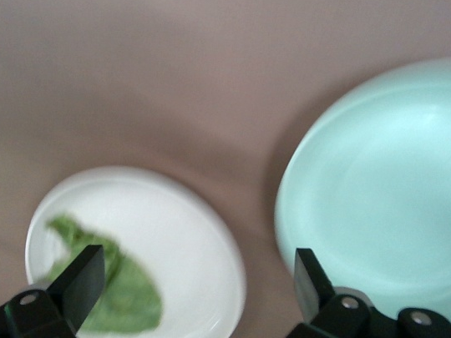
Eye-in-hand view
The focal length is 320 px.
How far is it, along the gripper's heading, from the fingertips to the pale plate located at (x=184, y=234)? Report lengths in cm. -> Something like 11.0cm.
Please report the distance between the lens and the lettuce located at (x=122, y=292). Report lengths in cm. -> The camera is 29.9cm from the lettuce located at (x=122, y=292).
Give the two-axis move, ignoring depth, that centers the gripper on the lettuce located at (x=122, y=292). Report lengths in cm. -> Go 8.1cm to the left and 9.0cm down.
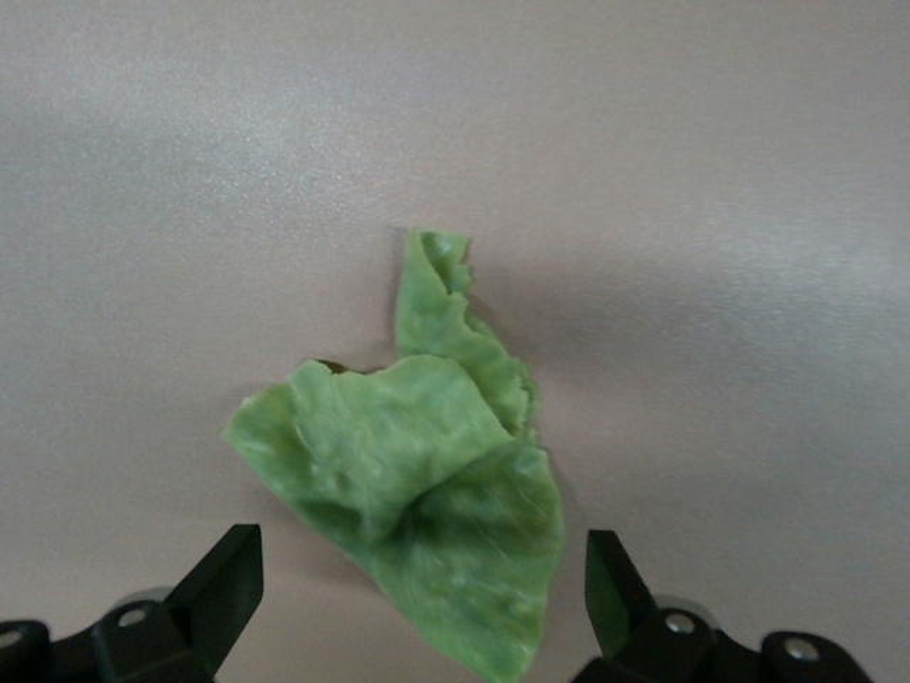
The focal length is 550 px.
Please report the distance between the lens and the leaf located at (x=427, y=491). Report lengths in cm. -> The camera is 16.8cm from the leaf located at (x=427, y=491).
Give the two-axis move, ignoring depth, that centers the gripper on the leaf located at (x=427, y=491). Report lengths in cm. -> Go 0.1cm to the right and 1.8cm up.
